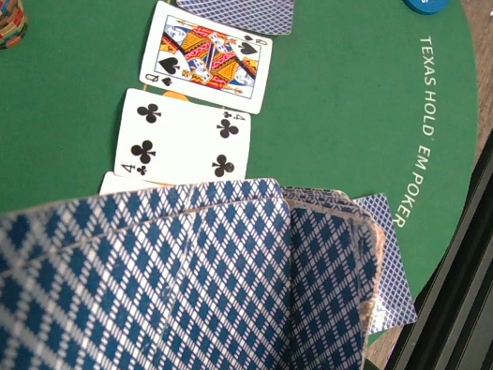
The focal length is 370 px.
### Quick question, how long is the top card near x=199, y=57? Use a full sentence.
At its longest, the top card near x=199, y=57 measures roughly 8.5 cm.

